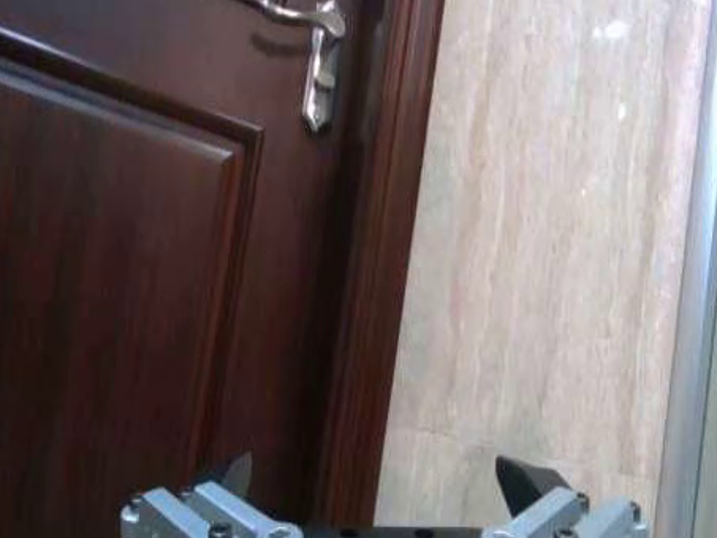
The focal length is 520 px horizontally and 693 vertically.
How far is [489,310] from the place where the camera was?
72.0 cm

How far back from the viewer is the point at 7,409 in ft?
2.027

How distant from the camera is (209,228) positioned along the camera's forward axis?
27.71 inches

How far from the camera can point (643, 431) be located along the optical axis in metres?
0.802

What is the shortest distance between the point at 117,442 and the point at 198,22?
43.7cm

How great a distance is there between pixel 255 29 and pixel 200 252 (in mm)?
251

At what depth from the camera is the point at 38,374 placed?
24.82 inches

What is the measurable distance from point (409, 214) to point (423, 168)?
0.208 feet

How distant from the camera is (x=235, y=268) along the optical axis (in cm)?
71.3

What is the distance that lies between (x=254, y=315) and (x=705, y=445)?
27.87 inches

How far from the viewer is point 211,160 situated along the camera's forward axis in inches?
27.89

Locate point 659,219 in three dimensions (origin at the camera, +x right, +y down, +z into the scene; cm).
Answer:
(49.1, -6.0, 83.9)

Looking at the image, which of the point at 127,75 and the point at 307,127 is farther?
the point at 307,127

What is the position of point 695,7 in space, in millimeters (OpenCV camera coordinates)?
(575, -333, 890)

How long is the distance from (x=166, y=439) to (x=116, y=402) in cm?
7.4

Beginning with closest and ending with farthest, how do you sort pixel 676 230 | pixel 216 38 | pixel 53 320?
pixel 53 320
pixel 216 38
pixel 676 230

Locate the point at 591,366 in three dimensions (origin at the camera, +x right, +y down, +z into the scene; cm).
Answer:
(35.5, 11.2, 77.5)

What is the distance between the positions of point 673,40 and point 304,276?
26.84 inches

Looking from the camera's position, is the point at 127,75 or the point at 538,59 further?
the point at 538,59

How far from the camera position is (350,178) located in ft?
2.364

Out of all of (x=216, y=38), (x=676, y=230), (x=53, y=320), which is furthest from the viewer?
(x=676, y=230)

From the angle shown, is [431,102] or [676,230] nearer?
[431,102]

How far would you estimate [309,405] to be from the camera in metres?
0.707
